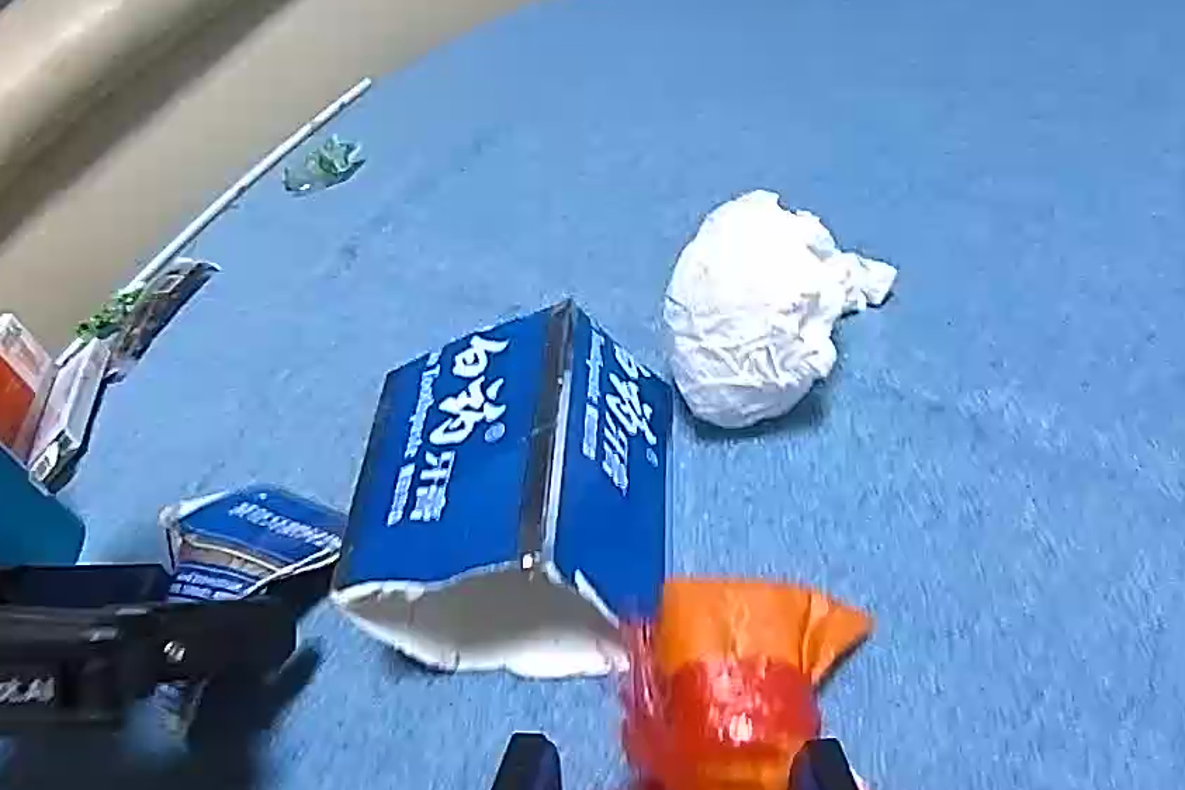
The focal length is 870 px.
In this photo, of the crumpled white paper ball and the cream sofa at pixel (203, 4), the more distant one is the cream sofa.
The real-world width of the crumpled white paper ball is close to 4.7 centimeters.
